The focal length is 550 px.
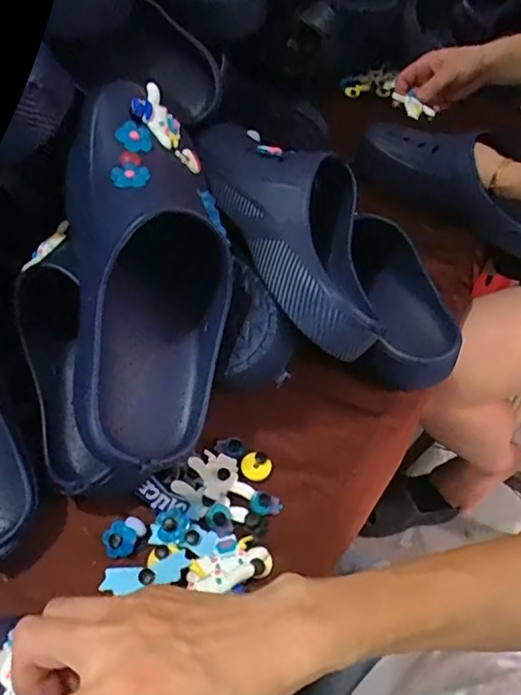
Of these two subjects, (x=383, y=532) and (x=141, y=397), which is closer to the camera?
(x=141, y=397)

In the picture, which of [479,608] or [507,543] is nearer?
[479,608]

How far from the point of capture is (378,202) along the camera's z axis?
2.457 ft

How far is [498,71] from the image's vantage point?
784 millimetres

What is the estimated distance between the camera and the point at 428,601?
29.9cm

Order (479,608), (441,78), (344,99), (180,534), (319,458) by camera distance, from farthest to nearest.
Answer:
1. (344,99)
2. (441,78)
3. (319,458)
4. (180,534)
5. (479,608)

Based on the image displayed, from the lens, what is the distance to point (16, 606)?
0.381 m

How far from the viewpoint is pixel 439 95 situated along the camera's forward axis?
0.830 meters

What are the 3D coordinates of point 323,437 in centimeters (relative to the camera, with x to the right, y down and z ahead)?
(5.5, 7.9, 47.9)

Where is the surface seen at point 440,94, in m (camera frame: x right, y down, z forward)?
(0.273, -0.383, 0.830)

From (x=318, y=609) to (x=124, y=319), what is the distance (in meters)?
0.230

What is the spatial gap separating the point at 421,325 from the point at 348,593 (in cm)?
29.5

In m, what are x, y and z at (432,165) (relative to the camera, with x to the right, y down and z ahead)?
(0.215, -0.229, 0.686)

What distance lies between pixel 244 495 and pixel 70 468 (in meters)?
0.135

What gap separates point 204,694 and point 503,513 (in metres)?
1.194

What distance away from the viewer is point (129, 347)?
0.388m

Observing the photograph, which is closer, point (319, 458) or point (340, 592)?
point (340, 592)

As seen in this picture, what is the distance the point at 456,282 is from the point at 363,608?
0.455 meters

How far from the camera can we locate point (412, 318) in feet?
1.702

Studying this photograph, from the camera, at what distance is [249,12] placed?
59.4cm

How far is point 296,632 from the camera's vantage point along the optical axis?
261 millimetres

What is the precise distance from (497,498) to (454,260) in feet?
2.637

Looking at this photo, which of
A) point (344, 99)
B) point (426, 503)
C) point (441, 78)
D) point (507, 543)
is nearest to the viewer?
point (507, 543)
